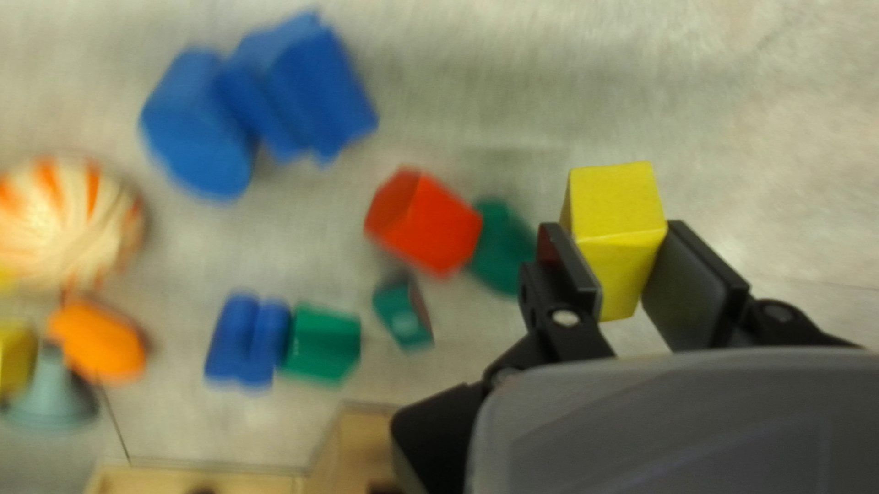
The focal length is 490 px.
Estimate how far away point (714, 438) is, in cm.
6.9
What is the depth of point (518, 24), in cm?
18.0
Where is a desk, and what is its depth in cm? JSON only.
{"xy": [733, 110], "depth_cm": 21.5}
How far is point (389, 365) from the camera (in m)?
0.35
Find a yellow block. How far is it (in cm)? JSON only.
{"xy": [615, 216], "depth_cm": 14.8}
